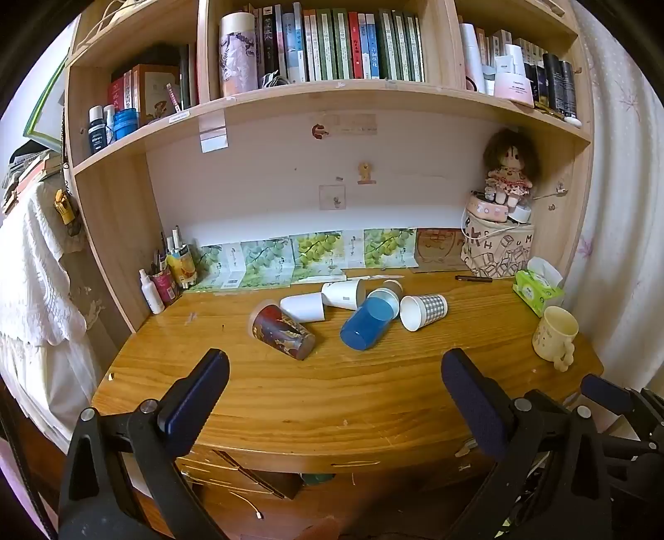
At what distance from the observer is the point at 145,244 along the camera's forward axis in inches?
23.29

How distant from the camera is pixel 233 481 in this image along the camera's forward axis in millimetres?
505

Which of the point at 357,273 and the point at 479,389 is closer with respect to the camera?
the point at 479,389

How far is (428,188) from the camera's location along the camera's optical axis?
2.124 feet

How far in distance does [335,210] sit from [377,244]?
15.8 cm

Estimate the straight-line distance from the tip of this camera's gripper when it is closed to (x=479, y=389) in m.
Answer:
0.078

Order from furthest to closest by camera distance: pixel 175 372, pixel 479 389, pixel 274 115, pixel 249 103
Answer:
pixel 274 115 > pixel 175 372 > pixel 249 103 > pixel 479 389

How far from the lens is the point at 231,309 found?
603mm

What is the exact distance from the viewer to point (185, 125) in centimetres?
35.1

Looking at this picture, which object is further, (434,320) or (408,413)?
(434,320)

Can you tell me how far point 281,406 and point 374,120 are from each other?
26.08 inches

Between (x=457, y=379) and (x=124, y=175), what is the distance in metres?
0.789

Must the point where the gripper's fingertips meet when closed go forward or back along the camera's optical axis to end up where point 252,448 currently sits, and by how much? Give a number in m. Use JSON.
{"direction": "forward", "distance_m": 0.172}

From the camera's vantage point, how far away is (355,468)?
0.357 meters

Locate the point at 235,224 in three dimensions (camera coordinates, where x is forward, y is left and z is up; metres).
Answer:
(0.694, 0.284, 0.152)

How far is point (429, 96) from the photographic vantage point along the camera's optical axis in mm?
311

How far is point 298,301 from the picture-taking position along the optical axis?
528mm

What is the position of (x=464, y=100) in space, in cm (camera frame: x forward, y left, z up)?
(29.8, -21.3, 28.5)

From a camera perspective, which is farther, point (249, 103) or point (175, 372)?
point (175, 372)

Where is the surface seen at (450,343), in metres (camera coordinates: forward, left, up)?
(0.457, -0.234, -0.132)

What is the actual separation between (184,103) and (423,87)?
47.1 cm

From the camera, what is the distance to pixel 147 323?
562mm

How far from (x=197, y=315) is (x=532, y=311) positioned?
86.0 cm

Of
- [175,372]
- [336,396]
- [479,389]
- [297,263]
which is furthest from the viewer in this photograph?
[297,263]

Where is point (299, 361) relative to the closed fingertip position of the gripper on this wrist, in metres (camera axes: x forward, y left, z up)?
(0.325, 0.062, -0.121)

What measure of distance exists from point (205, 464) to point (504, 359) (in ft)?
2.234

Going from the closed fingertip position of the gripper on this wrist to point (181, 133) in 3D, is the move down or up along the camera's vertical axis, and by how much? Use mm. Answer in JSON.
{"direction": "up", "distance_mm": 360}
